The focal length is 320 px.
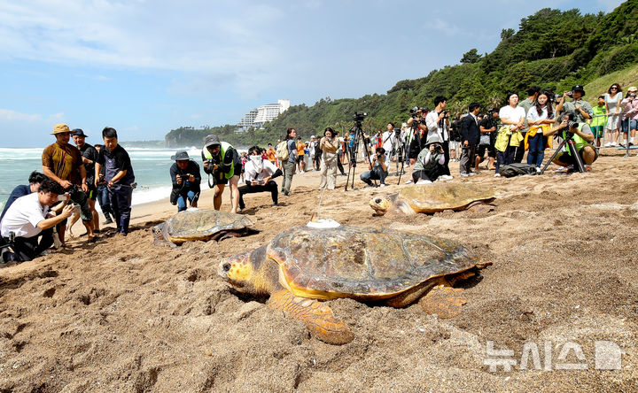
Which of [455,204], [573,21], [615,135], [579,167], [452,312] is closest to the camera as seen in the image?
[452,312]

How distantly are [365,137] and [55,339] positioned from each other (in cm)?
700

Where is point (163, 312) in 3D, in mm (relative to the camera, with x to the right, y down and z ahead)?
(-1207, 904, 2447)

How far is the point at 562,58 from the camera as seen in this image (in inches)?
1746

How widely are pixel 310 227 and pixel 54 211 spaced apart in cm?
362

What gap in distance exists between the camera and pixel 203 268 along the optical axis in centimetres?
331

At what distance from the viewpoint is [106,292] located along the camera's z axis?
9.43 feet

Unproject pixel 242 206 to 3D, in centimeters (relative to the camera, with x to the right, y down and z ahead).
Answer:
(-162, 22, 666)

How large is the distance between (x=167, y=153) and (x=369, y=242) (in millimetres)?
71237

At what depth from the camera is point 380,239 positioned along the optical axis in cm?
253

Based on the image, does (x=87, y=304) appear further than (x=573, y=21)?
No

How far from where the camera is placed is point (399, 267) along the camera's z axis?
2.34 metres

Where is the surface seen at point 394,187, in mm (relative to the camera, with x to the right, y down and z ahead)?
(1757, -216, 7312)

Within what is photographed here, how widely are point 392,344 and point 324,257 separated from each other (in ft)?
2.60

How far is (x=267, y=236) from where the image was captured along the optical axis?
4.36 meters

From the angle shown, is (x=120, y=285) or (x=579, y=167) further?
(x=579, y=167)

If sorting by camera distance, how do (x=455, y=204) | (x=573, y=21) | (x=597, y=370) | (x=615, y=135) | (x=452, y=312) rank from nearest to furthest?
1. (x=597, y=370)
2. (x=452, y=312)
3. (x=455, y=204)
4. (x=615, y=135)
5. (x=573, y=21)

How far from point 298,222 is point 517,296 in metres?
3.42

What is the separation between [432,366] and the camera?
1.64 metres

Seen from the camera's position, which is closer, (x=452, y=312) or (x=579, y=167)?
(x=452, y=312)

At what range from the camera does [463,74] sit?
74062mm

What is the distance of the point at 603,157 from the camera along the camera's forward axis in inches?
290

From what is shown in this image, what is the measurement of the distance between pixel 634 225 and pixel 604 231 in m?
0.33
